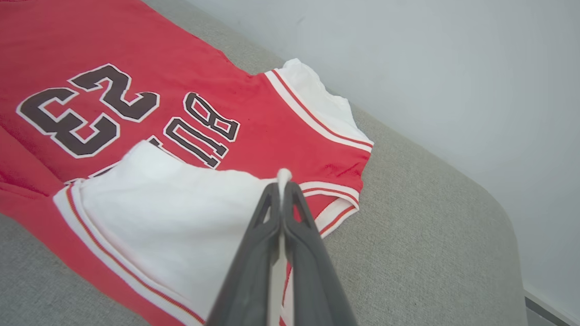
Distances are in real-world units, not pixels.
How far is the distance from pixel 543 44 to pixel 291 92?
0.382m

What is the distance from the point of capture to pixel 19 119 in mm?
197

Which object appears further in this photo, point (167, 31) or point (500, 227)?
point (500, 227)

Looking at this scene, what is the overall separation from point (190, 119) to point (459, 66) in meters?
0.434

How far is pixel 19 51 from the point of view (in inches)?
9.07

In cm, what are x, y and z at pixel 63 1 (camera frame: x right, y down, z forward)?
(-26.0, -18.6, 28.7)

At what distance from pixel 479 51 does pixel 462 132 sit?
14.9cm

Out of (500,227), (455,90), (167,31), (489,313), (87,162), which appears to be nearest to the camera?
(87,162)

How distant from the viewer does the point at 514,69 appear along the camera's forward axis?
1.284ft

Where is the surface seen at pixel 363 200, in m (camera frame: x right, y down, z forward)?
(0.081, 0.041, 0.273)

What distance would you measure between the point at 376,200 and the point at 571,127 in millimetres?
404

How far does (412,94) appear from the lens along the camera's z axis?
48.2cm

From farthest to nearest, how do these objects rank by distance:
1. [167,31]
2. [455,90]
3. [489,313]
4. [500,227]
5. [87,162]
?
[455,90]
[500,227]
[167,31]
[489,313]
[87,162]

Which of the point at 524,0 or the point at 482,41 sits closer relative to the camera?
the point at 524,0

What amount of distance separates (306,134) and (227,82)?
10.9 centimetres

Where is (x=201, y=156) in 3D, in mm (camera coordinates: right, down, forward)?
(-81, -6, 233)

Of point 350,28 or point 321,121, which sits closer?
point 321,121

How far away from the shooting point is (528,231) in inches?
21.50

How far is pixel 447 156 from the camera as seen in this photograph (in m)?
0.526

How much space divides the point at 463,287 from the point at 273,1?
1.777ft

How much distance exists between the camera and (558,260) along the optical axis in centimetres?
55.6

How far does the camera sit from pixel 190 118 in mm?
253

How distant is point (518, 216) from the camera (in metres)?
0.535
